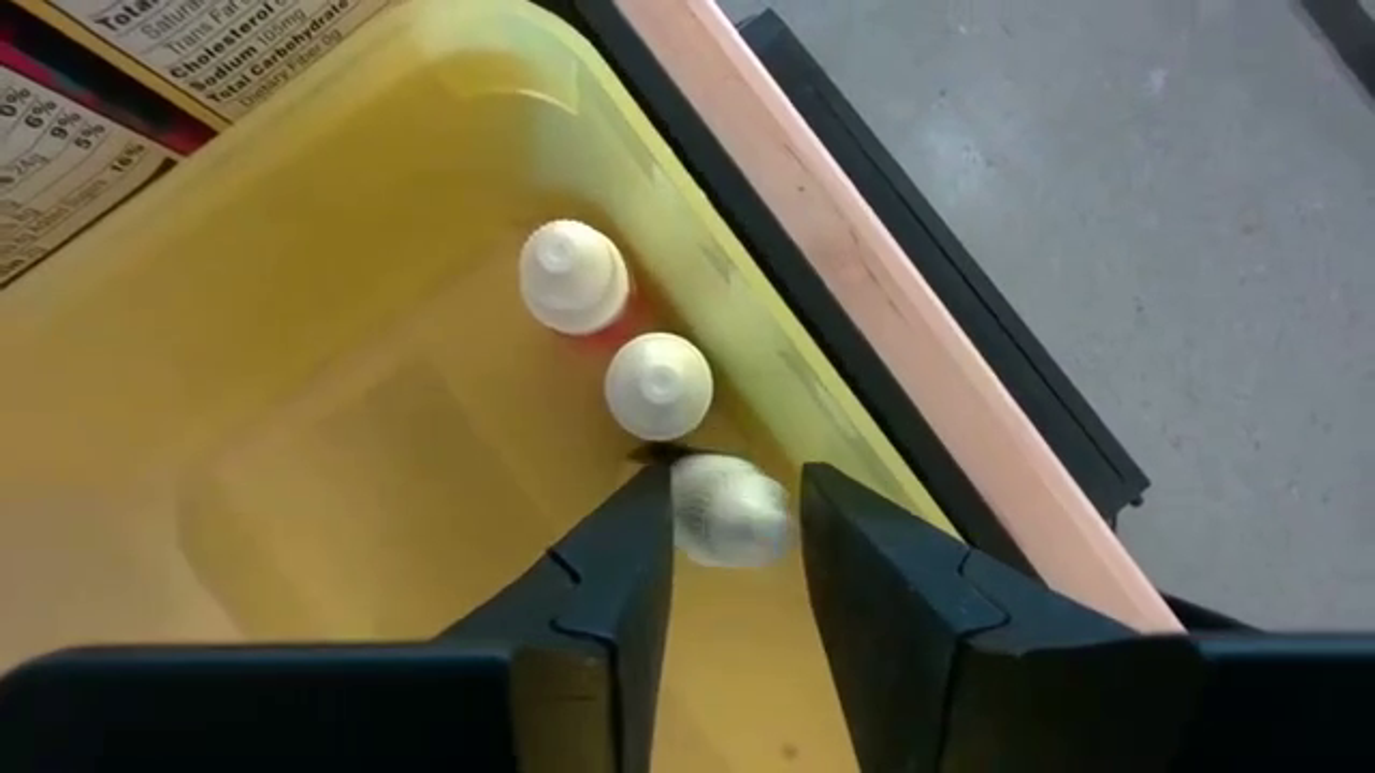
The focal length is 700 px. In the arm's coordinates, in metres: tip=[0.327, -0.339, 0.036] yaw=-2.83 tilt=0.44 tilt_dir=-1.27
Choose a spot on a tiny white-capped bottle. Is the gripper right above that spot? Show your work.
Tiny white-capped bottle: pixel (660, 387)
Where the gripper would land: (750, 500)
Offset right in the image: about -0.013 m
Offset up in the image: about 0.017 m
Image right, in the arm's axes = (cos(yaw), sin(yaw)) = (cos(-2.83), sin(-2.83)) = (-0.952, -0.307)
Image up, in the arm's axes = (-sin(yaw), cos(yaw)) = (0.307, -0.952)
Move = offset right * image right + offset up * image up = -0.013 * (-0.952, -0.307) + 0.017 * (0.307, -0.952) = (0.018, -0.012) m
Goal = tip + move = (0.327, -0.339) + (0.018, -0.012) = (0.345, -0.351) m
Length of the move = sqrt(0.018^2 + (-0.012)^2) = 0.022 m
Lined up (within 0.02 m)? 0.022 >= 0.02, so no
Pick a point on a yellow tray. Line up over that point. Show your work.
Yellow tray: pixel (312, 441)
Where the gripper would land: (750, 500)
Offset right in the image: about -0.087 m
Offset up in the image: about 0.008 m
Image right, in the arm's axes = (cos(yaw), sin(yaw)) = (cos(-2.83), sin(-2.83)) = (-0.952, -0.307)
Image up, in the arm's axes = (-sin(yaw), cos(yaw)) = (0.307, -0.952)
Move = offset right * image right + offset up * image up = -0.087 * (-0.952, -0.307) + 0.008 * (0.307, -0.952) = (0.085, 0.019) m
Goal = tip + move = (0.327, -0.339) + (0.085, 0.019) = (0.412, -0.320) m
Length of the move = sqrt(0.085^2 + 0.019^2) = 0.087 m
Already lined up (within 0.02 m)? 0.087 >= 0.02, so no
